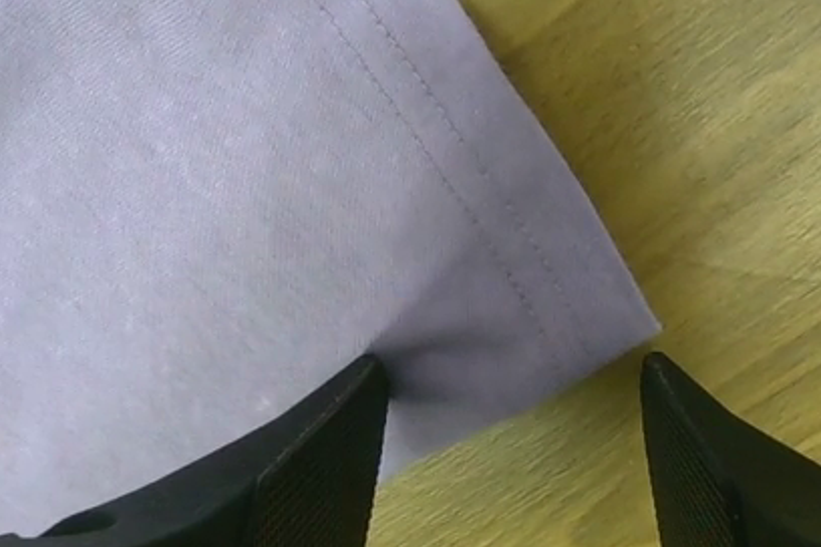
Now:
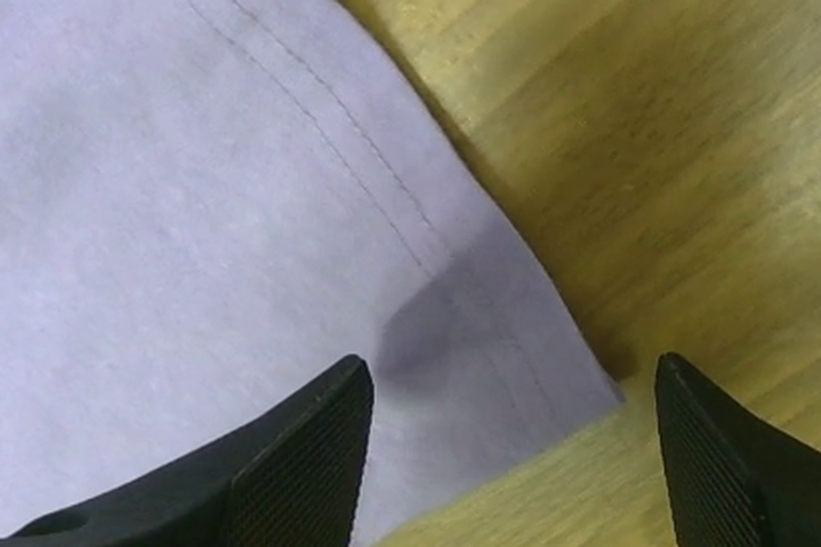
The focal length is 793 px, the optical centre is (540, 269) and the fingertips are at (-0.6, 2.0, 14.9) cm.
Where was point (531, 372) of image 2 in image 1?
[564, 296]
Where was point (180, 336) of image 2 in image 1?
[161, 269]
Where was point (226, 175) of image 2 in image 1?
[226, 81]
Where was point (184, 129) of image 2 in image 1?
[177, 27]
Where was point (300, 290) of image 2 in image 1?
[307, 212]
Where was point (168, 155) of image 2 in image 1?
[156, 58]
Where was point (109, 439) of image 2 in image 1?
[72, 391]
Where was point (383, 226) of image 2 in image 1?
[405, 136]
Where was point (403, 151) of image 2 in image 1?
[432, 52]
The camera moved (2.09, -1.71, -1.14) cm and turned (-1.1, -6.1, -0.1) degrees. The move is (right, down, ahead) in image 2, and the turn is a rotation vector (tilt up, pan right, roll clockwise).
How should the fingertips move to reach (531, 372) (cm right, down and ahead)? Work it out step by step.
Match in image 1: (564, 296)
Lens distortion: small
Corrected for the turn = (564, 296) rotated by (1.1, 6.1, 0.1) degrees = (649, 281)
Parallax in x = 649 - 531 = 118 px
Pixels from centre = 649 - 540 = 109 px
Depth = (focal length * move right - pixels from centre * move ahead) / parallax = (793 * 2.09 - 109 * (-1.14)) / 118 = (1657.37 - (-124.26)) / 118 = 1781.63 / 118 = 15.1 cm
Right of the camera = (x - centre x) * depth / focal length = (531 - 540) * 15.1 / 793 = -0.2 cm
Down from the camera = (y - centre y) * depth / focal length = (372 - 269) * 15.1 / 793 = 2.0 cm
From the fingertips = (right, down, depth) - fingertips = (-0.2, 2.0, 15.1) - (-0.6, 2.0, 14.9) = (0.4, 0.0, 0.2) cm
Would the fingertips close on that exact spot? yes
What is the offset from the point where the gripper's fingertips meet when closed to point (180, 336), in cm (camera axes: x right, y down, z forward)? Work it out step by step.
Match in image 1: (161, 269)
Lens distortion: small
Corrected for the turn = (161, 269) rotated by (1.1, 6.1, 0.1) degrees = (260, 254)
Parallax in y = 254 - 336 = -82 px
Pixels from centre = 254 - 269 = -15 px
Depth = (focal length * move down - pixels from centre * move ahead) / parallax = (793 * (-1.71) - (-15) * (-1.14)) / (-82) = (-1356.03 - 17.1) / (-82) = -1373.13 / (-82) = 16.7 cm
Right of the camera = (x - centre x) * depth / focal length = (180 - 540) * 16.7 / 793 = -7.6 cm
Down from the camera = (y - centre y) * depth / focal length = (336 - 269) * 16.7 / 793 = 1.4 cm
From the fingertips = (right, down, depth) - fingertips = (-7.6, 1.4, 16.7) - (-0.6, 2.0, 14.9) = (-7.0, -0.6, 1.8) cm
Would the fingertips close on that exact spot? no
